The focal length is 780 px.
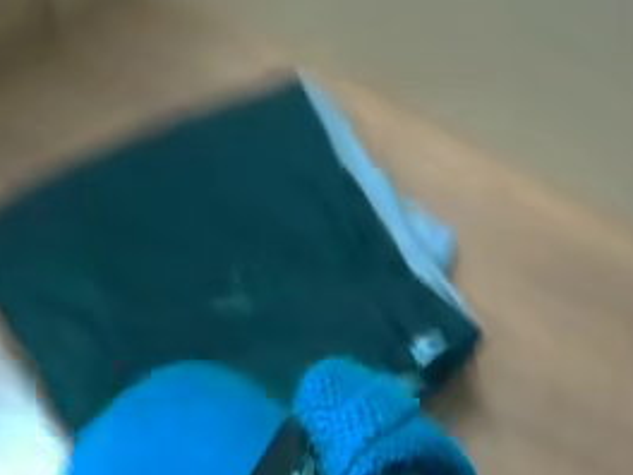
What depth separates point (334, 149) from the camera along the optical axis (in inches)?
21.50

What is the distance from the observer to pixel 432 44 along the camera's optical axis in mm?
672

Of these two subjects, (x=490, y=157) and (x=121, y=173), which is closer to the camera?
(x=121, y=173)

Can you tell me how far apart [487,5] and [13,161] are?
411mm

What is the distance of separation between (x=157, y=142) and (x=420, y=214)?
0.787 ft

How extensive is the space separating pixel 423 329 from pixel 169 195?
7.44 inches

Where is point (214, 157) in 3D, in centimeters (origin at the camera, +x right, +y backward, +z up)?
(-6.8, -52.4, 5.5)

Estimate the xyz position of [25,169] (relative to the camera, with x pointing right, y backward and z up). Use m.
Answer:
(-0.240, -0.649, 0.057)

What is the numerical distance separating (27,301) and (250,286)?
0.440 ft

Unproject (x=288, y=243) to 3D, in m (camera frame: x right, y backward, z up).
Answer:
(-0.018, -0.515, -0.003)

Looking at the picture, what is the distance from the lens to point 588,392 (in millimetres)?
610

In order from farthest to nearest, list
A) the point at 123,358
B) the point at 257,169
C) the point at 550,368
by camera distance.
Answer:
the point at 550,368, the point at 257,169, the point at 123,358

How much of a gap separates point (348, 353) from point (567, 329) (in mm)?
228

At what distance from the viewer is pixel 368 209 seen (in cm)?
53.7

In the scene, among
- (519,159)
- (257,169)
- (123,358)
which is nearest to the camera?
(123,358)

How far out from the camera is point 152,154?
0.515 m

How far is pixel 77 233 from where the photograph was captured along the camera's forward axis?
487 mm

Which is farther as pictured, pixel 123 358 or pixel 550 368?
pixel 550 368

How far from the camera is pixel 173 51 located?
0.746 meters

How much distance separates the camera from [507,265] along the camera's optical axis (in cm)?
66.5

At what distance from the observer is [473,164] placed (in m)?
0.721

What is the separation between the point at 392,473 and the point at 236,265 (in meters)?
0.428

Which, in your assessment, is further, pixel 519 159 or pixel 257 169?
pixel 519 159
